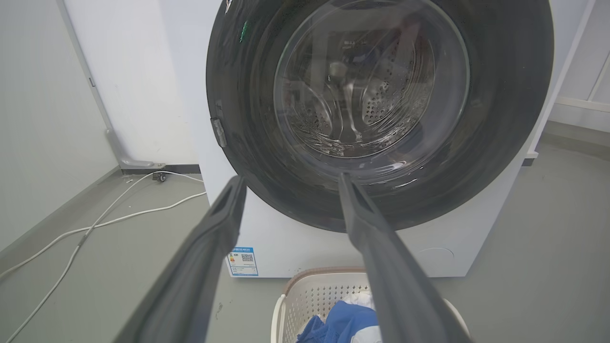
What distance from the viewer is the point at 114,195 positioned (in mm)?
997

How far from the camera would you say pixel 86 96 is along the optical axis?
907 millimetres

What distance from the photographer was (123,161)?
1.074 metres

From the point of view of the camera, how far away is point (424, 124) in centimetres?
42.0

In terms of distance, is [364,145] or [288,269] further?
[288,269]

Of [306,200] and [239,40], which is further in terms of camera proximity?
[306,200]

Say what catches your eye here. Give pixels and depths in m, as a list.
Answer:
- door (500,119): 0.339 m
- small grey latch (218,132): 0.363 m

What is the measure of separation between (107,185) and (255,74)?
108.1 centimetres

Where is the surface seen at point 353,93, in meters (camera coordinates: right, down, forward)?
(0.088, -0.126, 0.407)

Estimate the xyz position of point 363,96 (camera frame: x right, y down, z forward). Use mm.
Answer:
(106, -120, 410)

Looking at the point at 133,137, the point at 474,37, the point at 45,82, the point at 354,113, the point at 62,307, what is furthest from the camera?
the point at 133,137

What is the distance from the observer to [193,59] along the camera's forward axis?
346 millimetres

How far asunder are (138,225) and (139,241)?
96 millimetres

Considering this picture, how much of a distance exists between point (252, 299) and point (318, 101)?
0.504 metres

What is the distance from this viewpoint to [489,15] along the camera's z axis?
282 millimetres

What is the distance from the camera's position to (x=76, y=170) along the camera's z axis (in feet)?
2.878

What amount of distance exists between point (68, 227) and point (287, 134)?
974mm

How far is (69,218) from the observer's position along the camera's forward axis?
85.4 centimetres
